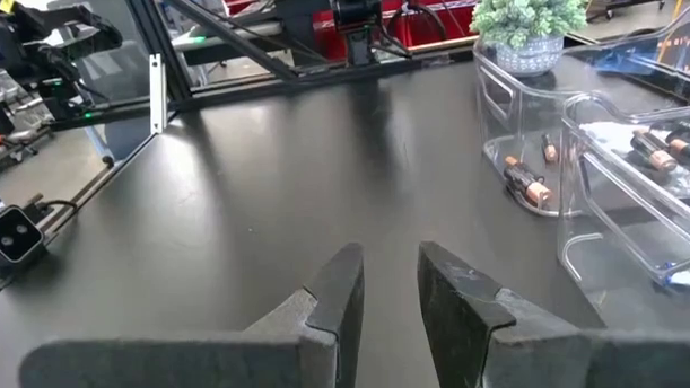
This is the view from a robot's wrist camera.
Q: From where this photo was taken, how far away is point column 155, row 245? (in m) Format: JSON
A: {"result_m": 0.342}
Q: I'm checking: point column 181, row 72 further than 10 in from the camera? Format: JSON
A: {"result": true}
